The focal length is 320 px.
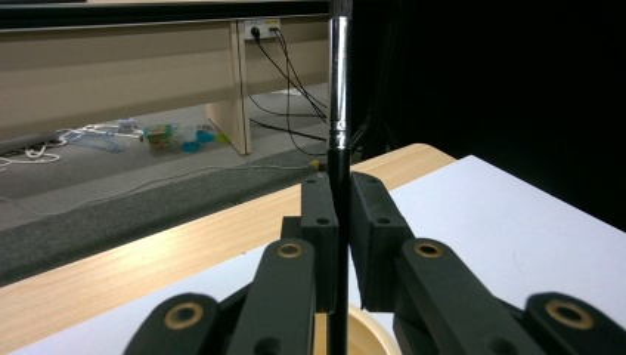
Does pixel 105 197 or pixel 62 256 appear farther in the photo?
pixel 105 197

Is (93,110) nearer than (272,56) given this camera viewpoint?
Yes

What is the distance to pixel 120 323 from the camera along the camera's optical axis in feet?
0.87

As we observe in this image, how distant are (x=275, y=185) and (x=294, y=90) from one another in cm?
115.4

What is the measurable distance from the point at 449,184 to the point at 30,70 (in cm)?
134.7

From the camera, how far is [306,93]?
166.8 cm

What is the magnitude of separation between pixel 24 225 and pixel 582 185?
1868 millimetres

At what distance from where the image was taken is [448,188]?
0.44 metres

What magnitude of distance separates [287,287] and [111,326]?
0.913 ft

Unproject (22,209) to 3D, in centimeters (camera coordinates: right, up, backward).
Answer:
(-120.2, -13.0, -131.7)

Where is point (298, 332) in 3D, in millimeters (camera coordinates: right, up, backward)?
(-2, -24, -50)

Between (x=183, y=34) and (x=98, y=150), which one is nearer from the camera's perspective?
(x=183, y=34)

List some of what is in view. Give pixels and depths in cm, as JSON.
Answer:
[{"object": "rod", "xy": [337, 148], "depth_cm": 10.9}]

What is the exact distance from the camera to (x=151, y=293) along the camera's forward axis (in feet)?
0.95

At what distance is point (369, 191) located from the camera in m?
0.10

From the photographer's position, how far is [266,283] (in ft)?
0.20

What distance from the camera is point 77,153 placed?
66.07 inches

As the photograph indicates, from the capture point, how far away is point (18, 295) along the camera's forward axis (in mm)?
305
